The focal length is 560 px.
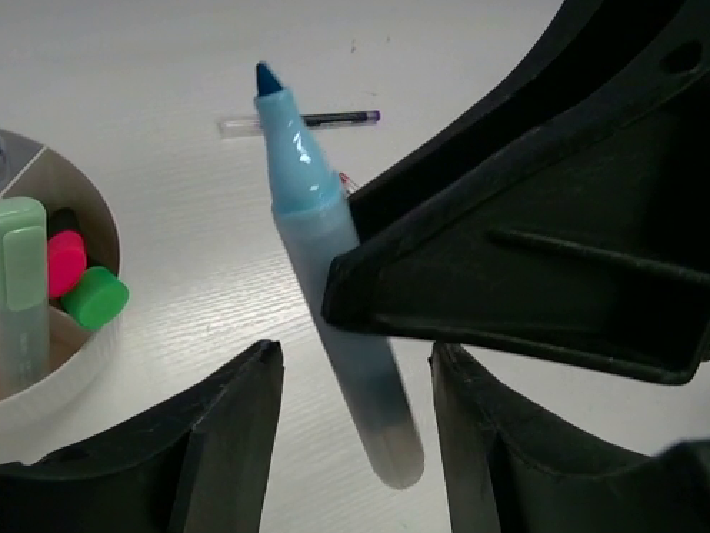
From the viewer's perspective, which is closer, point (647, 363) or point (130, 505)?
point (130, 505)

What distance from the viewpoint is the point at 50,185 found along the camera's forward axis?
296mm

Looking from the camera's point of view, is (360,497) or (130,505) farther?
(360,497)

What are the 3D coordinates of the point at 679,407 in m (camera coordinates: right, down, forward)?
(0.296, 0.129, 0.490)

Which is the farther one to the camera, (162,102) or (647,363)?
(162,102)

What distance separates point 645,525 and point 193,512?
0.065 metres

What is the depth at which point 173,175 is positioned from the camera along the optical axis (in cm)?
41.2

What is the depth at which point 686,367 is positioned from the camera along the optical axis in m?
0.115

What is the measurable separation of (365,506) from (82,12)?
1.386 ft

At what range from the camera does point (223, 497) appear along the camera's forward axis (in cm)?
9.6

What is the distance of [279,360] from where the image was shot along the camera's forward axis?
14.8 centimetres

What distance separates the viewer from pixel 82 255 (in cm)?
25.4

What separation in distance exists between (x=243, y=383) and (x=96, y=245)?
217 mm

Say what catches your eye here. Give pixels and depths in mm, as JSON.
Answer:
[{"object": "mint marker", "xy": [13, 293], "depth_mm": 219}, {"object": "white cup", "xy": [50, 393], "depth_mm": 265}, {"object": "thin black pen", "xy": [342, 119], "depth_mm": 485}, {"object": "green marker", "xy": [93, 296], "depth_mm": 249}]

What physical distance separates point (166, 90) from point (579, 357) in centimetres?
40.8

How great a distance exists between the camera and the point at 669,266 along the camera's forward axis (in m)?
0.113

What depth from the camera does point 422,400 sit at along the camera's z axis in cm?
40.7

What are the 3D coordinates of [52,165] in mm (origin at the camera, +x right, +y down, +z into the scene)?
(-156, -52, 294)
